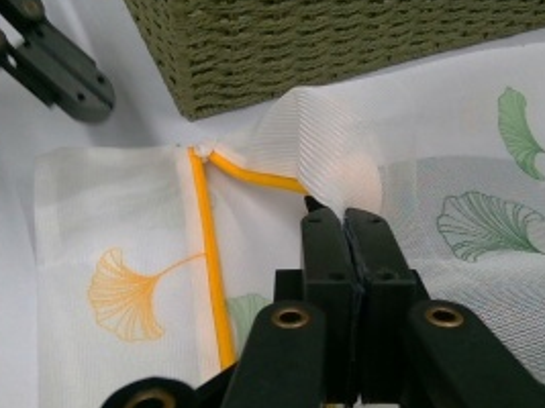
Query: which is nearer, the orange zipper at pixel (209,245) or pixel (276,62)
Result: The orange zipper at pixel (209,245).
Query: which is nearer, pixel (225,151) or pixel (145,276)
Result: Pixel (145,276).
Query: More than 600 millimeters between the camera and pixel (166,17)?
Result: No.
Query: Distance of pixel (19,251) from the lens?
Result: 230 millimeters.
